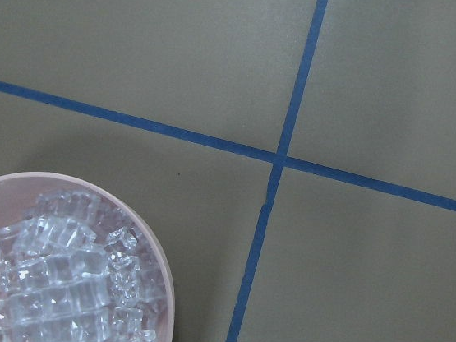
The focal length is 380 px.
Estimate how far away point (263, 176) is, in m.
0.362
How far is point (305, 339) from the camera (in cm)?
35.0
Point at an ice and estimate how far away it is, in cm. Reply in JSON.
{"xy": [90, 259], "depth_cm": 29.9}
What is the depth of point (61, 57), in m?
0.375
